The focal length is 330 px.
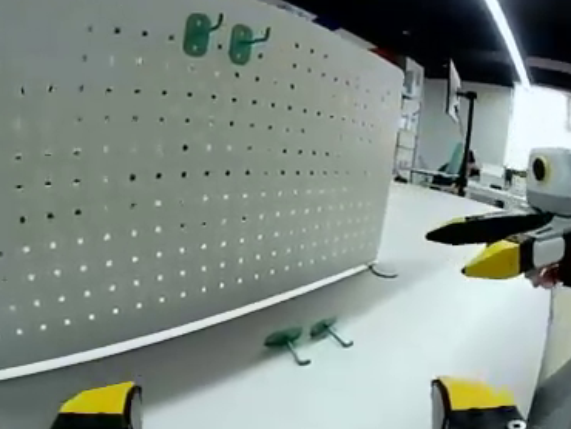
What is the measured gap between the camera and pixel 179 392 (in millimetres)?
253

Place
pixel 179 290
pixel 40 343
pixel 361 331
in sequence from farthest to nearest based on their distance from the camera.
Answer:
pixel 361 331, pixel 179 290, pixel 40 343

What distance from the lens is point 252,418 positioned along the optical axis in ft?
0.775

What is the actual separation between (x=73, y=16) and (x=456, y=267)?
2.508 feet

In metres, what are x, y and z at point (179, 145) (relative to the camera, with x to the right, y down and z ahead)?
(-0.098, -0.065, 0.290)

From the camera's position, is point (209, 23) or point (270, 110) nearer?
point (209, 23)

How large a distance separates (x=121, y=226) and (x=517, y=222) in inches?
15.42

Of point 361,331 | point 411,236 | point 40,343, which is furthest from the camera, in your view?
point 411,236

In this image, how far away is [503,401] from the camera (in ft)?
0.244

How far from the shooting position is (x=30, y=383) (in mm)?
207

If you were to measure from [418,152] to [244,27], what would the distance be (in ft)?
17.181

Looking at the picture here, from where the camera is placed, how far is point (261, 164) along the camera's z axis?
0.363 metres

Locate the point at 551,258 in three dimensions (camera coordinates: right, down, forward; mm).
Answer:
(221, 32, 202)

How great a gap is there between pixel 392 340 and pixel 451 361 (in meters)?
0.082

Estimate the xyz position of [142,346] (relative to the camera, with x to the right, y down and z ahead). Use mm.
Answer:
(-154, 140, 307)

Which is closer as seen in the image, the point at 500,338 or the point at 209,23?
the point at 209,23

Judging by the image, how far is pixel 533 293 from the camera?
1.728 feet

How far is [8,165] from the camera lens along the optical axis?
0.605ft

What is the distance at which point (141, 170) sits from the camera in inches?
10.64

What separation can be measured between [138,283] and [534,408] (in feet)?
1.488

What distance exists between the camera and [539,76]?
3.834 metres

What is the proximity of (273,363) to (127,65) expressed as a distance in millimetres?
317
